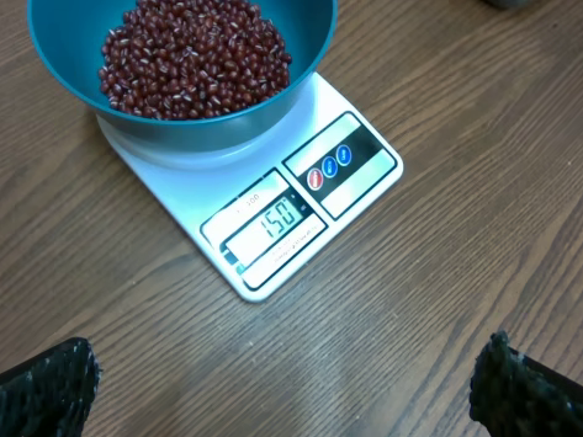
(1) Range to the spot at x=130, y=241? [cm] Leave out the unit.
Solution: 28
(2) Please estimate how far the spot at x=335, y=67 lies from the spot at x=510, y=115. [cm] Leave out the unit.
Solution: 15
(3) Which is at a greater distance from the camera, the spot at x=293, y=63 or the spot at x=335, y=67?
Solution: spot at x=335, y=67
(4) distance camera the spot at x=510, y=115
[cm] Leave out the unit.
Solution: 33
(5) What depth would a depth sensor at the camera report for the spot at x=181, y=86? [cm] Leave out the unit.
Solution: 25
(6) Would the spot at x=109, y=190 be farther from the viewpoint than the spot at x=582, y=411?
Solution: Yes.
